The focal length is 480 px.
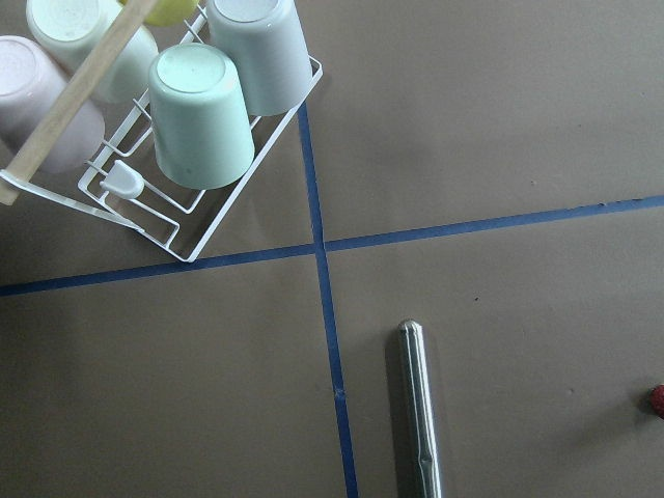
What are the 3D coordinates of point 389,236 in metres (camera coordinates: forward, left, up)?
(0.451, -0.053, 0.015)

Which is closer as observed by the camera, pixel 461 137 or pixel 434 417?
pixel 434 417

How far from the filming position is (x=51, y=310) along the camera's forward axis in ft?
1.494

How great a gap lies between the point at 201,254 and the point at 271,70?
192mm

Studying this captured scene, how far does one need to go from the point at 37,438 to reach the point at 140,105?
32.3cm

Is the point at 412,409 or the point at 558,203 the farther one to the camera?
the point at 558,203

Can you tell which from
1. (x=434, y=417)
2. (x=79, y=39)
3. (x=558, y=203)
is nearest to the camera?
(x=79, y=39)

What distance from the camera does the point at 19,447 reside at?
44.3 centimetres

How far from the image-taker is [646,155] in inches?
17.66

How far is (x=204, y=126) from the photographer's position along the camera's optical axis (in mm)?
323

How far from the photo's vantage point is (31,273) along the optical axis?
1.510 ft

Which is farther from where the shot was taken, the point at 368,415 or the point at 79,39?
the point at 368,415

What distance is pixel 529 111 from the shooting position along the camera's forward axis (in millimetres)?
458

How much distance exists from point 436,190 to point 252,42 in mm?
217

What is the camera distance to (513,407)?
431 millimetres

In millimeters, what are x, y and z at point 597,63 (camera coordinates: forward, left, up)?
(460, -253, 180)

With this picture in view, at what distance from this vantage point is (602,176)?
0.449 m

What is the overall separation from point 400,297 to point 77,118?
11.94 inches

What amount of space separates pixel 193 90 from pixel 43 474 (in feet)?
1.240

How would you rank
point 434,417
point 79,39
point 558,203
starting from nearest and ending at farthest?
point 79,39
point 434,417
point 558,203

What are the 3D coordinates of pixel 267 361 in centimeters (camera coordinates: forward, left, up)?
(44.3, 6.0, -10.1)

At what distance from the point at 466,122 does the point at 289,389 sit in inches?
11.78

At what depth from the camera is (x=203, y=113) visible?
31.5 centimetres
